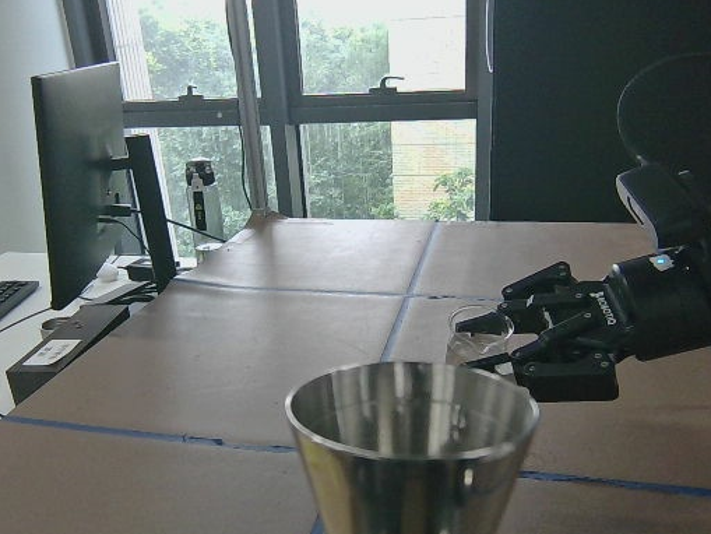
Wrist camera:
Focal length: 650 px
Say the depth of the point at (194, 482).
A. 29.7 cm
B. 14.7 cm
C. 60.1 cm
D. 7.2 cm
C.
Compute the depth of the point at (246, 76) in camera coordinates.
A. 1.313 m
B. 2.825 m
A.
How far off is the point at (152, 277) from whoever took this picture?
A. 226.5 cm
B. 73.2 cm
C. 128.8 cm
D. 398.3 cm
C.
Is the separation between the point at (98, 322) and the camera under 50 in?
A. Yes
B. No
A.
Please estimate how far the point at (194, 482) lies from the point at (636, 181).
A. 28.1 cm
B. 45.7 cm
B.
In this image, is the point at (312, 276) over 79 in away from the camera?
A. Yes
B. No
B.
